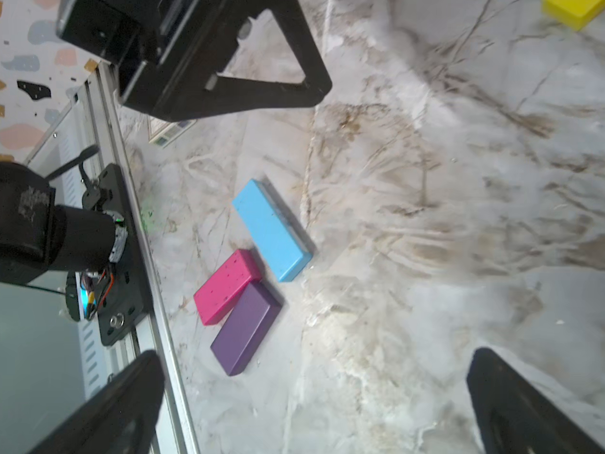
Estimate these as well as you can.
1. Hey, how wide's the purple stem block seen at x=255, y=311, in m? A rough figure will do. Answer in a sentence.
The estimated width of the purple stem block seen at x=255, y=311 is 0.03 metres.
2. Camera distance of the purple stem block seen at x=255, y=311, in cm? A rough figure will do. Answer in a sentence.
Along the camera's viewing axis, the purple stem block seen at x=255, y=311 is 25 centimetres out.
